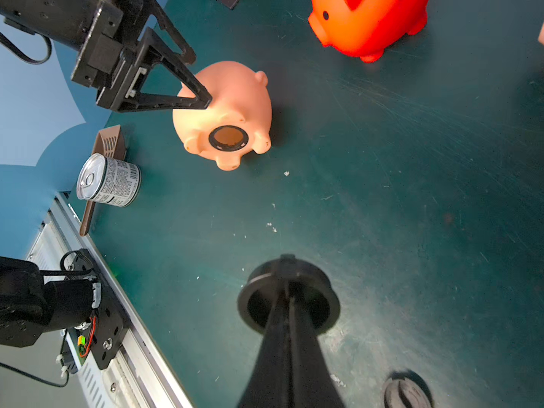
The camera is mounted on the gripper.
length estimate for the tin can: 10.0 cm
